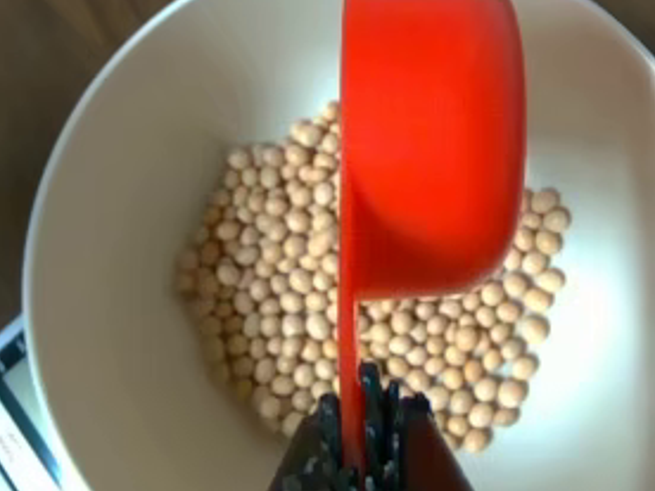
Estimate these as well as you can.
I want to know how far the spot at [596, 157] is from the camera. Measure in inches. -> approx. 8.1 inches
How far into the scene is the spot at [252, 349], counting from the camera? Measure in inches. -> approx. 9.3 inches
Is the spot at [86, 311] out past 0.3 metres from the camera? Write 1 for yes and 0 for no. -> 0
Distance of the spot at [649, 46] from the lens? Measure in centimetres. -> approx. 28.1 centimetres
